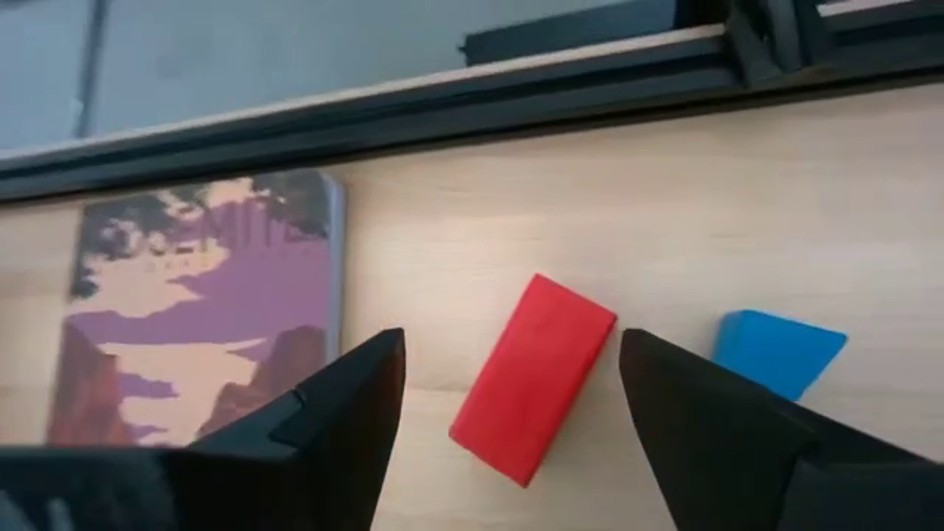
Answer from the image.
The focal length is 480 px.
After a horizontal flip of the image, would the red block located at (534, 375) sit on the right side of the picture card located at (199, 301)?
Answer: No
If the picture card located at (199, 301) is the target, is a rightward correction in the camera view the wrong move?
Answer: Yes
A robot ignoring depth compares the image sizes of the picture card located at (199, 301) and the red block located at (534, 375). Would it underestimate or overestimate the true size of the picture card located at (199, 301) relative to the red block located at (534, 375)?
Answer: Underestimate
